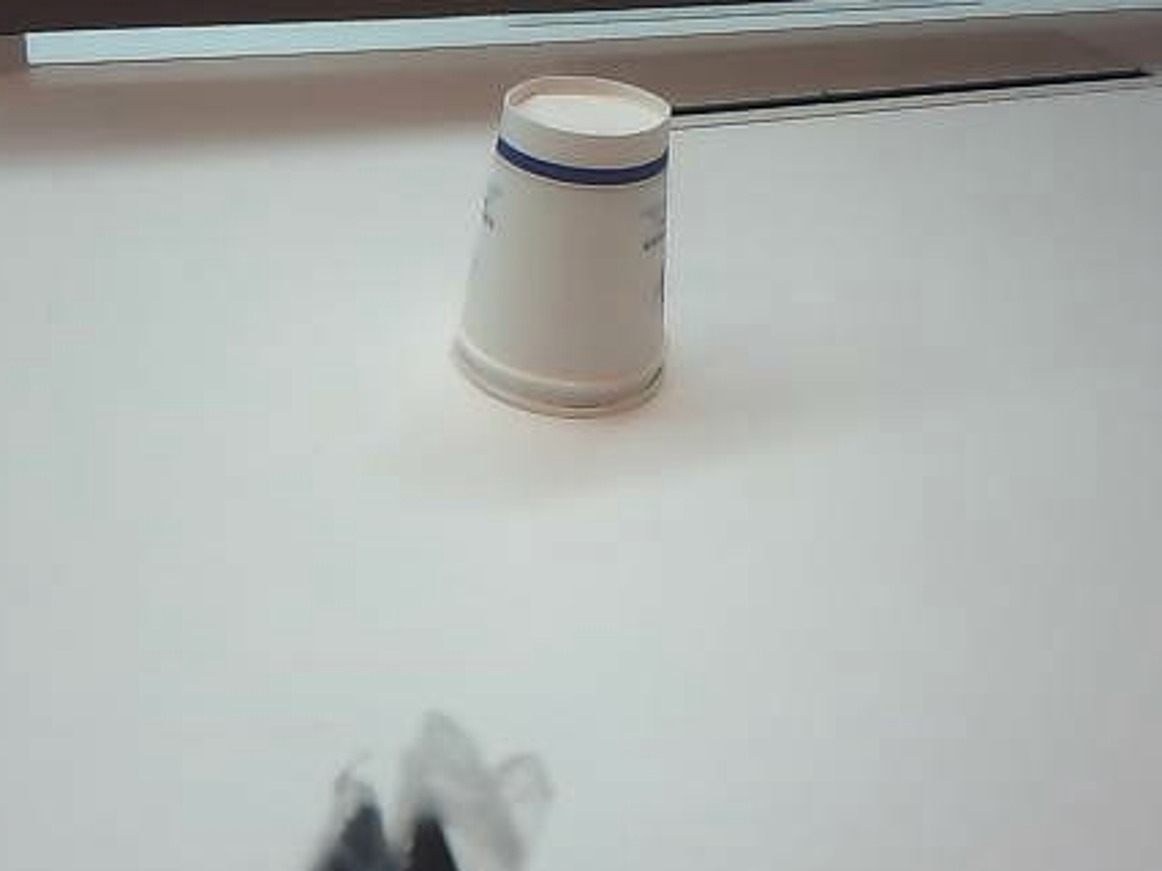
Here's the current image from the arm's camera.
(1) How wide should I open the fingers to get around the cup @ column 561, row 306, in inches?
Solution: Approx. 2.4 in
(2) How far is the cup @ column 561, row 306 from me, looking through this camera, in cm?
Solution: Approx. 39.9 cm
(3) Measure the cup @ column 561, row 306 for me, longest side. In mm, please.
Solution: Approx. 111 mm
